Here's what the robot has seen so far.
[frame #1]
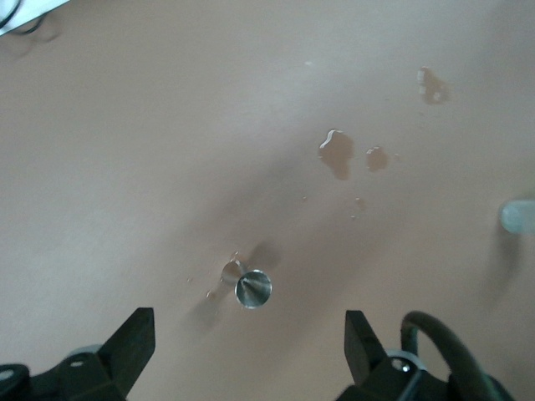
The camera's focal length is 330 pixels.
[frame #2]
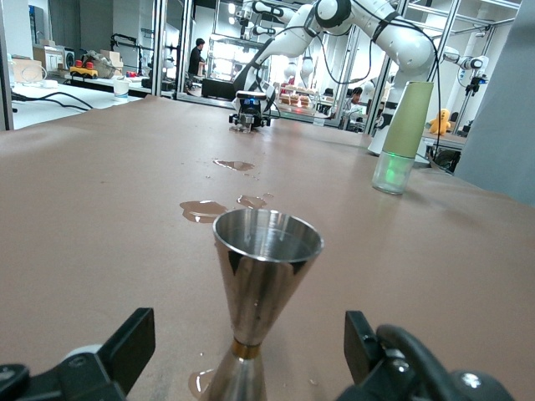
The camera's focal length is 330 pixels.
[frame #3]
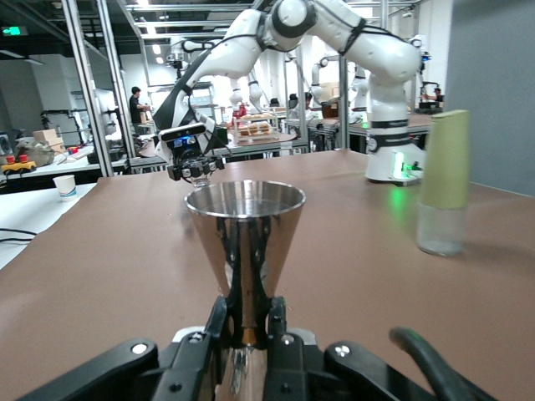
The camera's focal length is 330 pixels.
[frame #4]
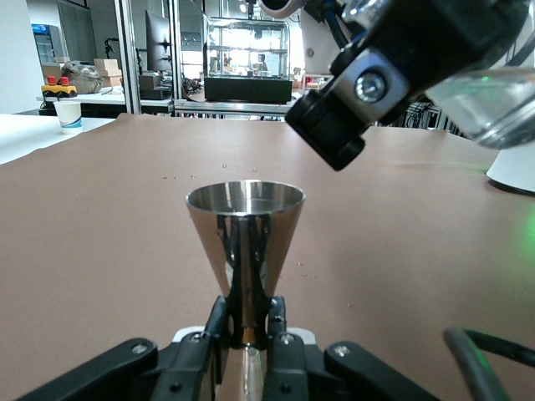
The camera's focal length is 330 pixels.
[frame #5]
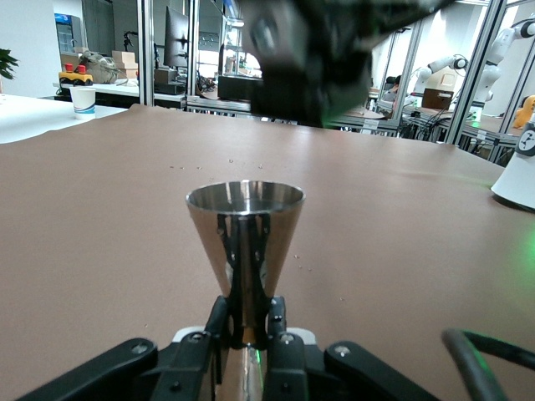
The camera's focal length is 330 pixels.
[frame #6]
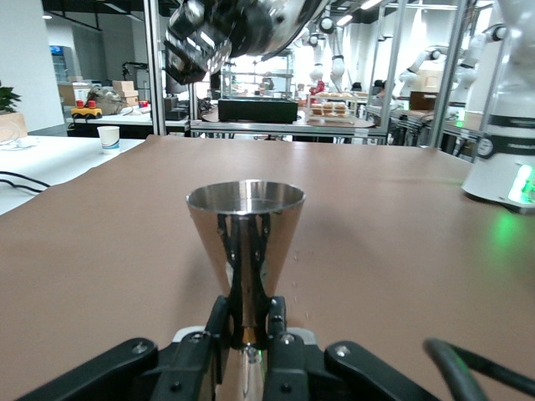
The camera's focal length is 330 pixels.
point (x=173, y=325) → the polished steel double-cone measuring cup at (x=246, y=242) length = 26cm
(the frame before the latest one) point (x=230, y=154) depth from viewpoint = 72cm
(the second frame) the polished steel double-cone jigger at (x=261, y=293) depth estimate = 13cm
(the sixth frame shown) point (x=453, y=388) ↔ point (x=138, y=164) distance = 89cm
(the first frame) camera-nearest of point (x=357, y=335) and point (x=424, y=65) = point (x=357, y=335)
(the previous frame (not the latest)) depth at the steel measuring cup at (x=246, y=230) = 11cm
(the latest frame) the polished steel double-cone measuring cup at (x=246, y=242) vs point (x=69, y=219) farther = point (x=69, y=219)
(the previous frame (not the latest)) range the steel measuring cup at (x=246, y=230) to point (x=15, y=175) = 51cm
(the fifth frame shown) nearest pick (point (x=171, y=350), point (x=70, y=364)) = point (x=171, y=350)
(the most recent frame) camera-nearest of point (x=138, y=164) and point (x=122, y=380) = point (x=122, y=380)
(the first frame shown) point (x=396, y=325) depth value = 62cm
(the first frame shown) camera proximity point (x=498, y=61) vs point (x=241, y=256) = point (x=241, y=256)
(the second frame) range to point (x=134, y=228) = 36cm
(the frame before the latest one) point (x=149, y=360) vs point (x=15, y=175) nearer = point (x=149, y=360)
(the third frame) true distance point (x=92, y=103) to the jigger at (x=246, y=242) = 150cm
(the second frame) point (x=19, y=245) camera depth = 29cm
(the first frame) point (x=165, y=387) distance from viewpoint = 49cm
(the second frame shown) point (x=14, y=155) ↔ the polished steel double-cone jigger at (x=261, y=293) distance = 57cm
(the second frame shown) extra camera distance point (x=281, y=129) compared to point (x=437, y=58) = 36cm
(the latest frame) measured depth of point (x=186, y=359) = 10cm
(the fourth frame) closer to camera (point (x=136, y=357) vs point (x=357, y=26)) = point (x=136, y=357)
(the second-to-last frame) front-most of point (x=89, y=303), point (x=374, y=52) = point (x=374, y=52)
